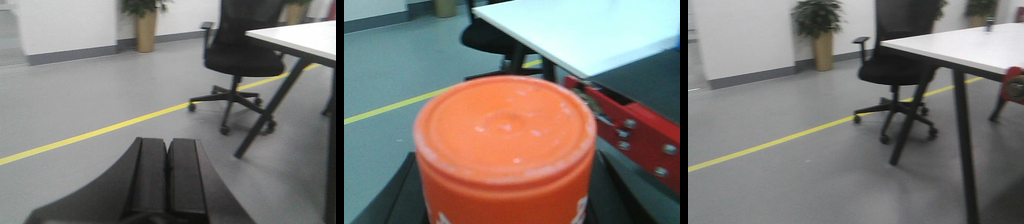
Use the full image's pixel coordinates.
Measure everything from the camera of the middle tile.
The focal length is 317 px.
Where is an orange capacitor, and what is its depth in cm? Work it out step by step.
Pixel: (506, 148)
Endpoints: (418, 162), (592, 162)
Apparent size = 592 - 418 = 174 px
Physical size: about 4.3 cm
Depth = focal length * physical size / apparent size = 317 * 4.3 / 174 = 7.8 cm
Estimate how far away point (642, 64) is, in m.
0.806
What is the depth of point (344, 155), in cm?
188.0
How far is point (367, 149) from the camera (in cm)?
192.6
